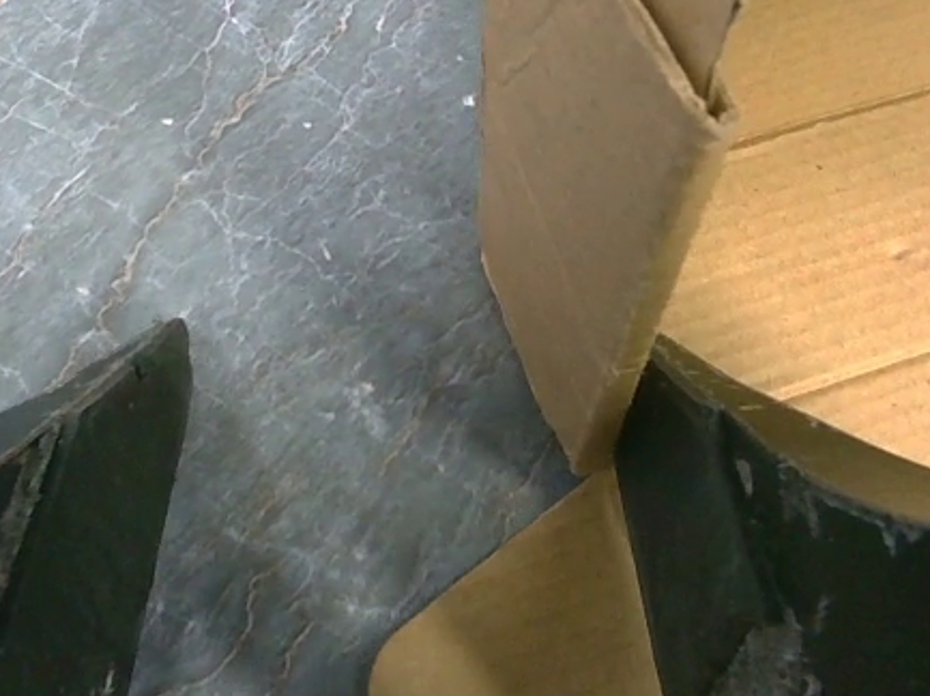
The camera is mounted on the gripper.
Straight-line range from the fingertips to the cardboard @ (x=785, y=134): 8.8 cm.
